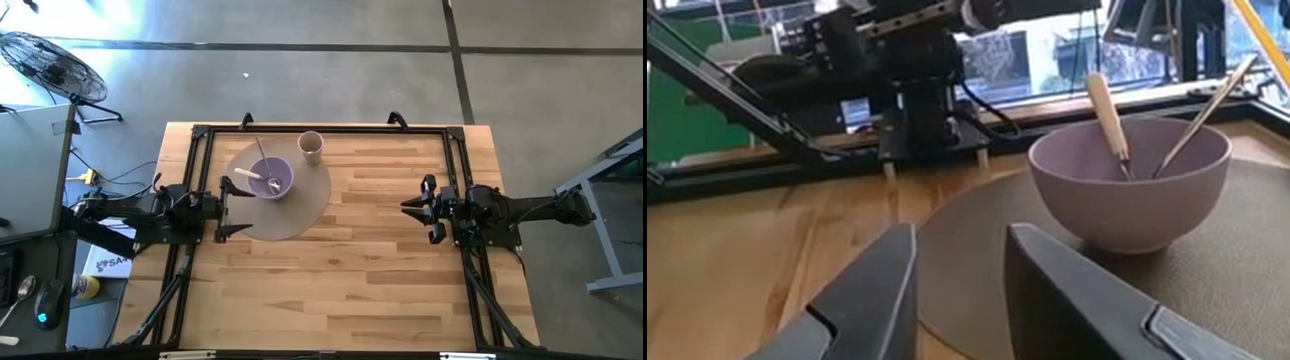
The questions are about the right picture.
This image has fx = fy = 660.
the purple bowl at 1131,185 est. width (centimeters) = 12.9
